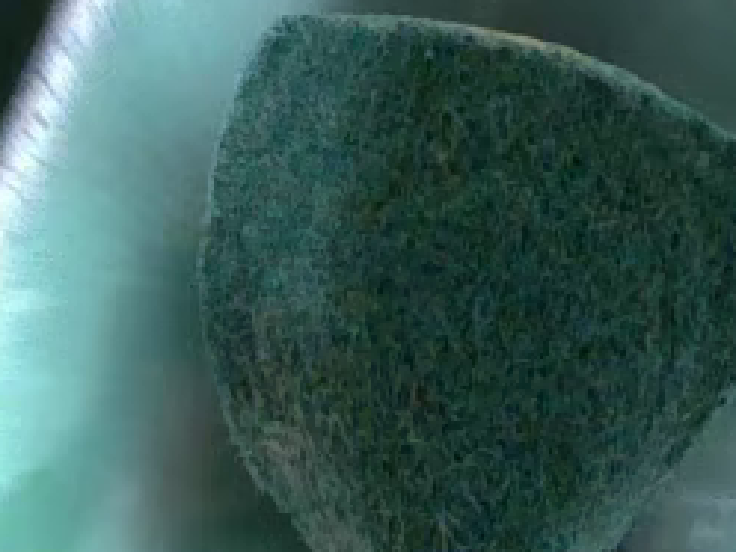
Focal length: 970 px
In the real scene, the dark green sponge at pixel (494, 324) and pixel (725, 511) are separated by 2.2 inches, point to point.
The range offset of pixel (99, 1) beyond the dark green sponge at pixel (494, 324) is 1.5 inches.
From the camera's viewpoint, the farther of pixel (405, 372) and pixel (13, 87) is pixel (13, 87).
Seen from the camera, pixel (99, 209) lies at a depth of 4.7 inches.
